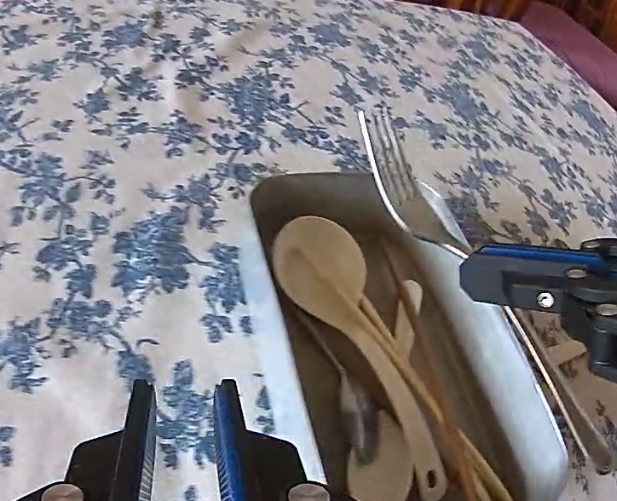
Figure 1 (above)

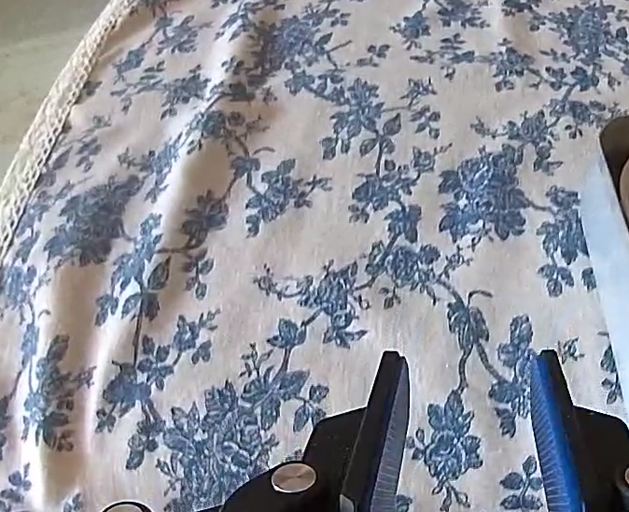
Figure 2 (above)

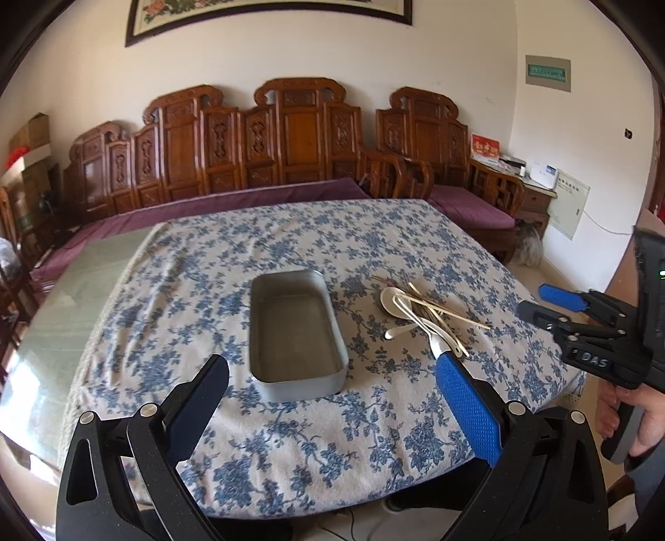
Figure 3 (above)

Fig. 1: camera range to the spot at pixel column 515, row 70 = 0.651 m.
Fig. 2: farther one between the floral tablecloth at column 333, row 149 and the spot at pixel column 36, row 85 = The spot at pixel column 36, row 85.
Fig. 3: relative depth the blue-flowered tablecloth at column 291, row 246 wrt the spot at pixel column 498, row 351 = 0.242 m.
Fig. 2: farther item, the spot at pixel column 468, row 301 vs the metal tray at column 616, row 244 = The spot at pixel column 468, row 301.
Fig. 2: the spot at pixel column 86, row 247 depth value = 0.321 m.
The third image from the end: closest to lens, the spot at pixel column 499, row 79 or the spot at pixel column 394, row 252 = The spot at pixel column 394, row 252.
